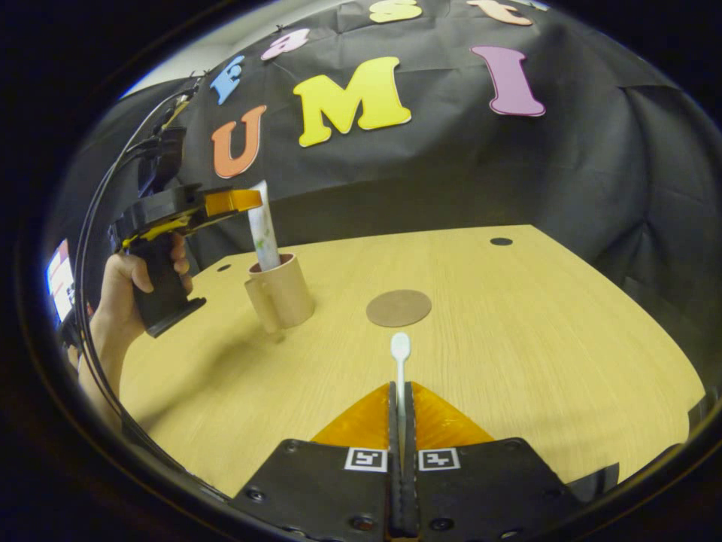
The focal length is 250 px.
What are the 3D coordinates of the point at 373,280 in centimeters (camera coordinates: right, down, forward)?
(2.0, 1.7, 39.2)

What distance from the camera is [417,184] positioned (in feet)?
1.870

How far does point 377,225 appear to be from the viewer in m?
0.665

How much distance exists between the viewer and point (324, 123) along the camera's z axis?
1.896 feet

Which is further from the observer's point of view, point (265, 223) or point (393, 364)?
point (265, 223)

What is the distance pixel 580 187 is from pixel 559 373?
59.1 centimetres

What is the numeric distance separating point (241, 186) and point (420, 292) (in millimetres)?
816

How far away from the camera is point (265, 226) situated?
26.7 centimetres

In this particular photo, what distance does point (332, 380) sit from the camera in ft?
0.660

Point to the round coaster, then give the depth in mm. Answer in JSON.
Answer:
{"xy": [398, 308], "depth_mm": 297}

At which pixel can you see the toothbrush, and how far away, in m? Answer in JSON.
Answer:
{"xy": [400, 355], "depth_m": 0.136}

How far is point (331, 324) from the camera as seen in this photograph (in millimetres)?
292

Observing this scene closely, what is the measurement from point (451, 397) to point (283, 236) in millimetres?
759

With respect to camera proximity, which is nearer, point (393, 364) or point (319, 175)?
point (393, 364)

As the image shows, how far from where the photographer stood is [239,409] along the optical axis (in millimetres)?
175

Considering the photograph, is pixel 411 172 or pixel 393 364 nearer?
pixel 393 364

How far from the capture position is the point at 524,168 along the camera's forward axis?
0.445m

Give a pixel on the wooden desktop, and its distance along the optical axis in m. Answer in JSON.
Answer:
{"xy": [447, 353], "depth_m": 0.202}

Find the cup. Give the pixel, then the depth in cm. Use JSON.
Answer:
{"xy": [280, 290], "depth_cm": 27.9}

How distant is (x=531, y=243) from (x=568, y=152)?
0.331 meters

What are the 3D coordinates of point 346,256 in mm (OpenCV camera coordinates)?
(-34, -38, 543)
